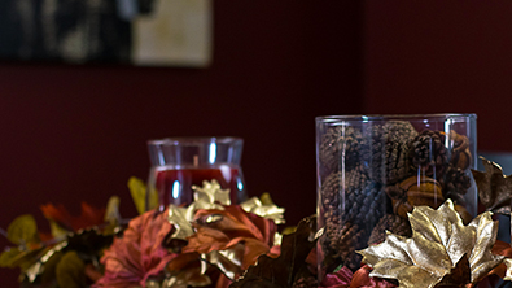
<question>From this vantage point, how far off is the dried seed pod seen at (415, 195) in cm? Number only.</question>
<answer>115.7</answer>
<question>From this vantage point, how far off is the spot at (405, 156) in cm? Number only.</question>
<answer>116.0</answer>
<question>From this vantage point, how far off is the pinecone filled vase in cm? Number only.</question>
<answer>116.5</answer>
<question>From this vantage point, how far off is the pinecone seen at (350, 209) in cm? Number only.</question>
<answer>118.0</answer>
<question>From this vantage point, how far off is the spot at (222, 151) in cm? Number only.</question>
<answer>140.1</answer>
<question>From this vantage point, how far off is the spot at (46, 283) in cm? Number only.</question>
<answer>145.7</answer>
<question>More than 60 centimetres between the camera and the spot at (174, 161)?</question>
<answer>yes</answer>
